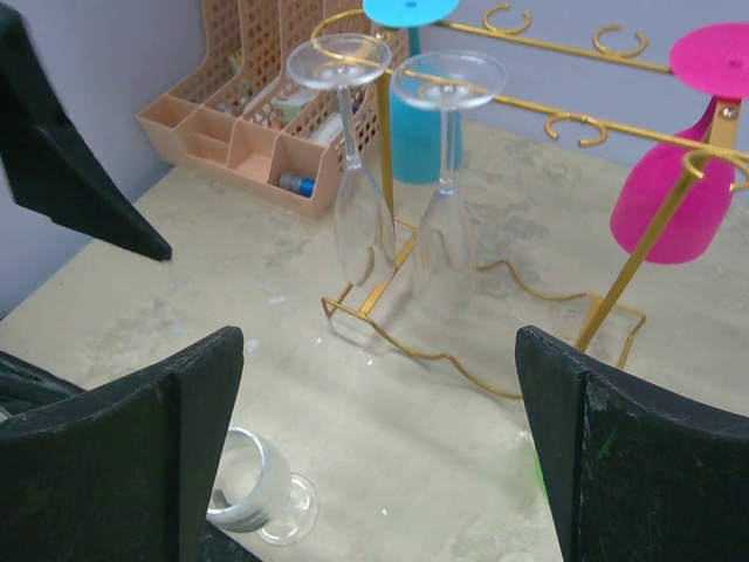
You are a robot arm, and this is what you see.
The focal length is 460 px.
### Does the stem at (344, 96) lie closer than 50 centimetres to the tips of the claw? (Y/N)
Y

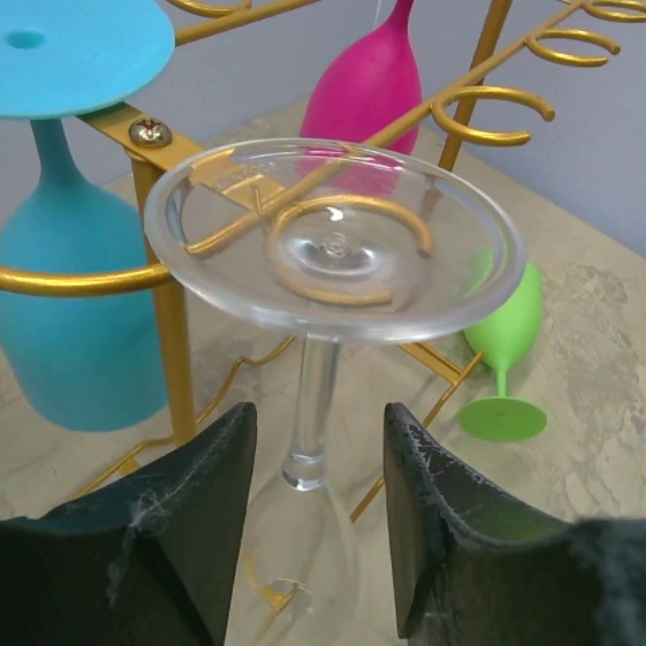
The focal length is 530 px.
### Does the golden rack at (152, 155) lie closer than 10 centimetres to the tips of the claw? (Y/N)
Y

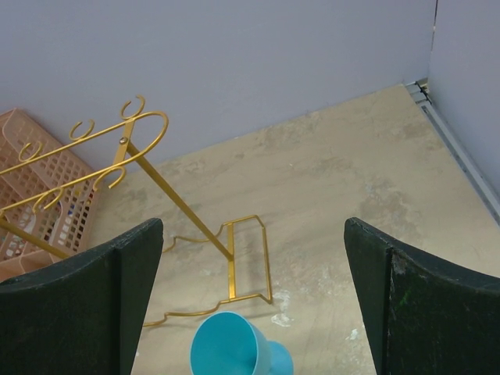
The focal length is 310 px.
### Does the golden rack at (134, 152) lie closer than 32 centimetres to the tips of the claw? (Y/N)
Y

